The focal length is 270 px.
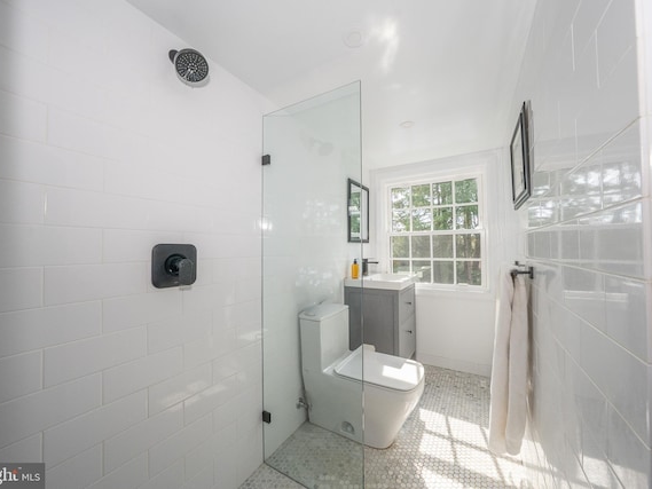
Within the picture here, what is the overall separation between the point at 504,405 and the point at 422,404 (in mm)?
1007

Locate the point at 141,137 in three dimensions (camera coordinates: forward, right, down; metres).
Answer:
(1.08, -0.72, -0.42)

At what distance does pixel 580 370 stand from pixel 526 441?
97cm

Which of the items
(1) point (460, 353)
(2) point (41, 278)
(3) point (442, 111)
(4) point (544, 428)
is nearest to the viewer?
(2) point (41, 278)

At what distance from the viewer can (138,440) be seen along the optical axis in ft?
3.41

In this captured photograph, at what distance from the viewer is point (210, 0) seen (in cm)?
104

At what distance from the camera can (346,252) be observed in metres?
1.94

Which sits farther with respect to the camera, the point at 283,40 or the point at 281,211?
the point at 281,211

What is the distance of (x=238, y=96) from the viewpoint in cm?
148

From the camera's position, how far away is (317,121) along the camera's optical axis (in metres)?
1.52

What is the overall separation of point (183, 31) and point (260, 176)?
0.71 meters

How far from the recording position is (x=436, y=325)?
2753 millimetres

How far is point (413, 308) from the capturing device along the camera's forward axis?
8.87 ft

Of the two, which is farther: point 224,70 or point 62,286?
point 224,70

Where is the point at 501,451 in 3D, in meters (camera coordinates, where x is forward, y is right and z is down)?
(1.30, 0.86, 1.01)

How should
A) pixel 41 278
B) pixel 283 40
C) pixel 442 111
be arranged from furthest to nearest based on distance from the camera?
pixel 442 111 → pixel 283 40 → pixel 41 278

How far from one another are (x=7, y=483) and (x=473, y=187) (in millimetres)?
3302

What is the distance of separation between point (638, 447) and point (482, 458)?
155 cm

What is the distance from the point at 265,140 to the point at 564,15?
1.36 metres

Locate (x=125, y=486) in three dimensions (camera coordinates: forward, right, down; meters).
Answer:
(1.00, -0.73, 0.88)

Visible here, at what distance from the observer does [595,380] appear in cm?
59

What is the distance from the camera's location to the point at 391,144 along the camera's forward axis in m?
2.42

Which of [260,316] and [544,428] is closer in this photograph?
[544,428]
